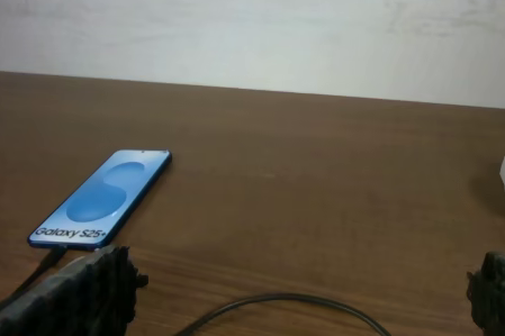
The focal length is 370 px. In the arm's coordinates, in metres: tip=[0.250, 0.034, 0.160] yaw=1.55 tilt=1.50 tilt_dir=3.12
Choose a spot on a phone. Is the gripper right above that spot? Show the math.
Phone: pixel (83, 223)
Going straight down, the gripper lands: below the picture
Offset right in the picture ≈ -0.215 m
Offset up in the picture ≈ 0.194 m
Picture right, in the arm's axes = (cos(yaw), sin(yaw)) = (cos(1.55), sin(1.55)) = (0.021, 1.000)
Picture up, in the arm's axes = (-sin(yaw), cos(yaw)) = (-1.000, 0.021)
Move = offset right × picture right + offset up × picture up = -0.215 × (0.021, 1.000) + 0.194 × (-1.000, 0.021) = (-0.199, -0.211) m
Target = tip + move = (0.250, 0.034) + (-0.199, -0.211) = (0.051, -0.177) m
Length of the move = √((-0.199)² + (-0.211)²) = 0.290 m
Lined up (within 0.02 m)? 0.290 ≥ 0.02, so no
